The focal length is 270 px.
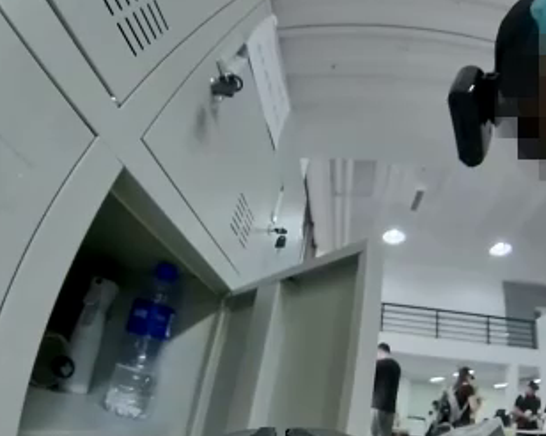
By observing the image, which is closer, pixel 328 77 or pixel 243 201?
pixel 243 201

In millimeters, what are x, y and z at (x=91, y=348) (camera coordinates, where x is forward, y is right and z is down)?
(348, -297, 190)

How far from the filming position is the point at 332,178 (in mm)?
4969

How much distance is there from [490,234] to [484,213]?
2.293ft

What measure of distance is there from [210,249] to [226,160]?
0.12 metres

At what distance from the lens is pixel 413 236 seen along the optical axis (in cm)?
551.7

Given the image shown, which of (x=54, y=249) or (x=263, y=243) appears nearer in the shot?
(x=54, y=249)

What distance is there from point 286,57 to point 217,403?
1743mm

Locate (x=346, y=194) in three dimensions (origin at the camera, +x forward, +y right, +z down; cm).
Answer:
(519.6, 139.8, -48.9)

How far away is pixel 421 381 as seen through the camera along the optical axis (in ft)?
16.42

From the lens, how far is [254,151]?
447 mm

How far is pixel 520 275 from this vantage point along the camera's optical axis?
17.052 feet

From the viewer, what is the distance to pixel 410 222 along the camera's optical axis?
5.25 metres

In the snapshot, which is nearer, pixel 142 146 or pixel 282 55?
pixel 142 146

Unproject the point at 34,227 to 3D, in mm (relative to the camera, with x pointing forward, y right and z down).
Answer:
(124, -131, -3)

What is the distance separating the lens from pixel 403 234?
5579 mm

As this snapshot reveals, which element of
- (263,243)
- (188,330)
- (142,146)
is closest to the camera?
(142,146)

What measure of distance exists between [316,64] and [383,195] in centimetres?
389.3

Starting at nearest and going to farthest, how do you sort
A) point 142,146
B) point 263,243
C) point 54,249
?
point 54,249 → point 142,146 → point 263,243

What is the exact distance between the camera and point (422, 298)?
582.8 cm

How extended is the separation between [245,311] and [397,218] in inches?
218.86

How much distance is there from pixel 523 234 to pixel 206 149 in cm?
662.6

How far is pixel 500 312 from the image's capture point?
5126 millimetres
